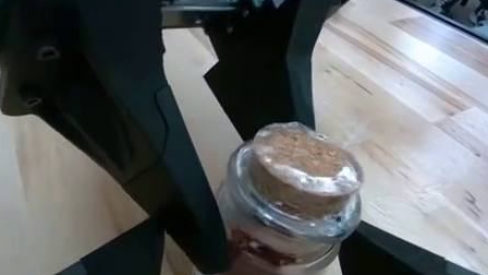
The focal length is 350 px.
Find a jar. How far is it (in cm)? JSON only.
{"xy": [290, 204], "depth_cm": 8.7}
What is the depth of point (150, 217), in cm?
10.5
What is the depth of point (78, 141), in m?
0.113
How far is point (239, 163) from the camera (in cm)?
9.9
